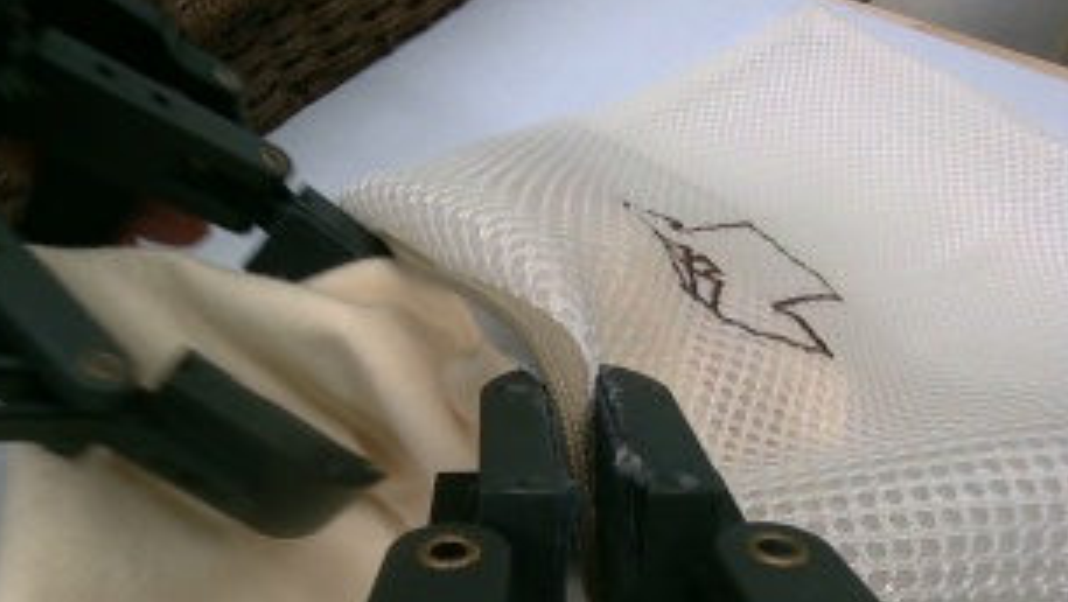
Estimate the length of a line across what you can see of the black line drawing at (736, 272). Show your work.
Physical size ≈ 7.6 cm
Edge pixels: (657, 210), (825, 342)
Size in the image = √((825 − 657)² + (342 − 210)²) = 214 px
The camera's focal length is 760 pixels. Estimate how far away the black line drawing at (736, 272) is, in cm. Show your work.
Distance = focal length × physical size ÷ size in the image = 760 × 7.6 ÷ 214 = 27.0 cm
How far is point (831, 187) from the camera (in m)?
0.29
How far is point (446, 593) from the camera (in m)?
0.07
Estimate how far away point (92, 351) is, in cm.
9.7
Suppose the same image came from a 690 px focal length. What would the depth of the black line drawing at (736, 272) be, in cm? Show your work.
Distance = focal length × physical size ÷ size in the image = 690 × 7.6 ÷ 214 = 24.5 cm
